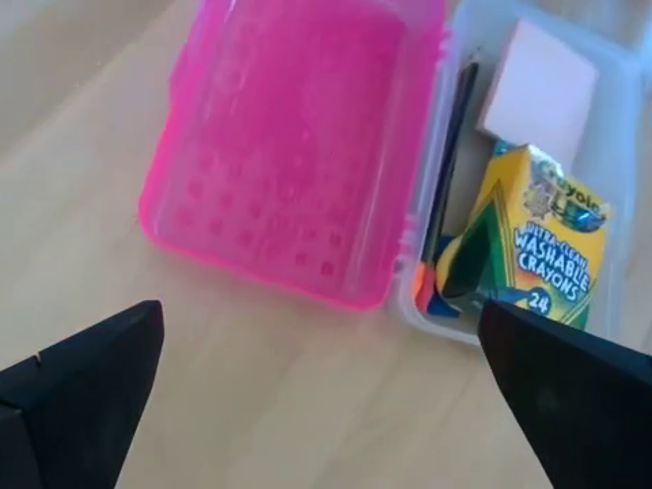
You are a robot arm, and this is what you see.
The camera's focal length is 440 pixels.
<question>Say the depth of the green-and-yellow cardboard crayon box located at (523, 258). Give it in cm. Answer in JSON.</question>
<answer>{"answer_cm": 22.9}</answer>
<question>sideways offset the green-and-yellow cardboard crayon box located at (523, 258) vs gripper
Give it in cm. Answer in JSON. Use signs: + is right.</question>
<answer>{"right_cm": 11.8}</answer>
